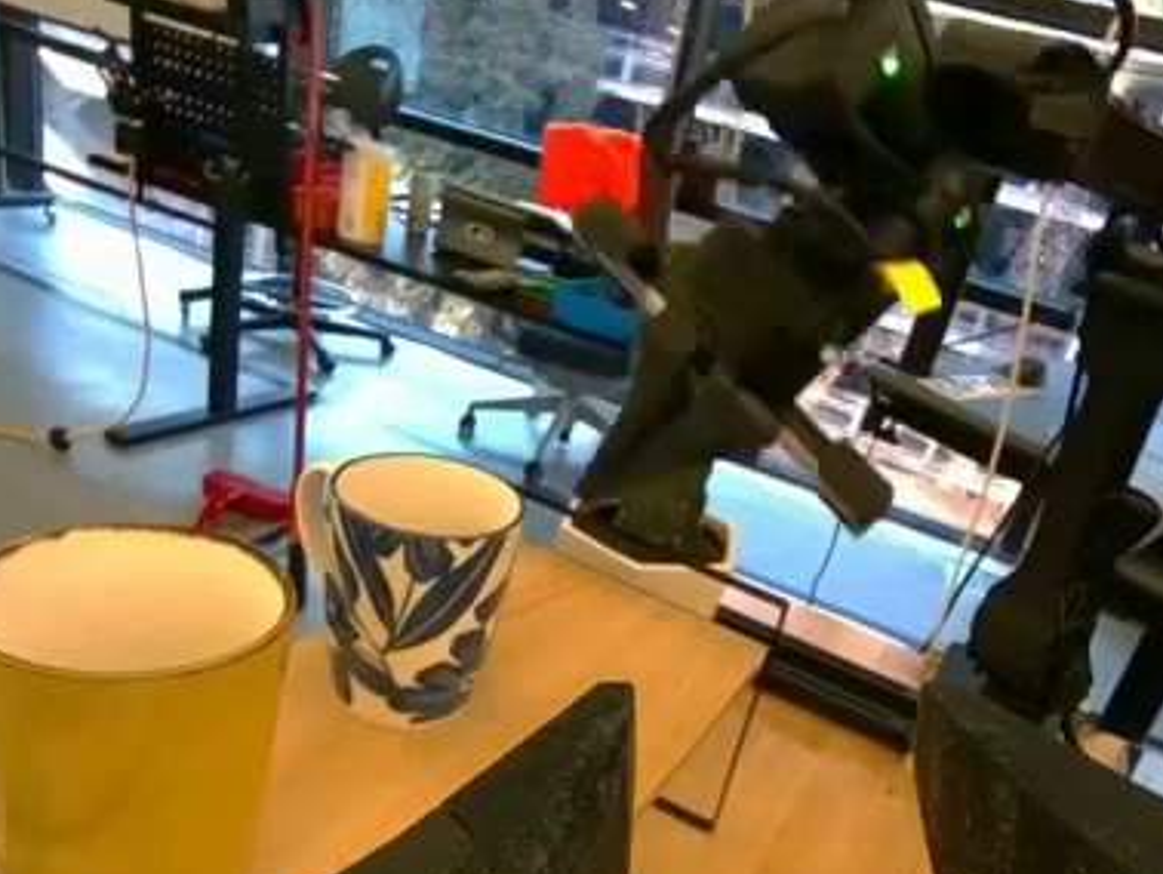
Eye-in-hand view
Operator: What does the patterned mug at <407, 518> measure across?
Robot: I'd estimate 7.8 cm.
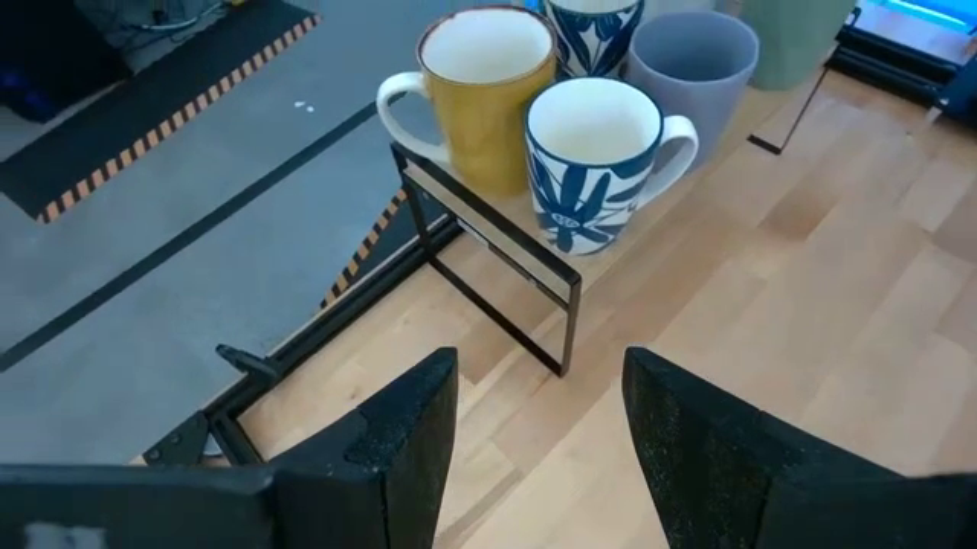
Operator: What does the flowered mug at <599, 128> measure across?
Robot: I'd estimate 10.0 cm.
